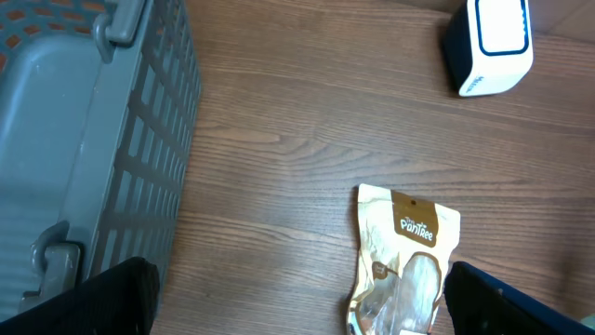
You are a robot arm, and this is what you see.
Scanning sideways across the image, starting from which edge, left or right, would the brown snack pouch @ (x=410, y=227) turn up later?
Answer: Left
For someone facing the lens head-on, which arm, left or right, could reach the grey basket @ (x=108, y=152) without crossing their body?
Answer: Right
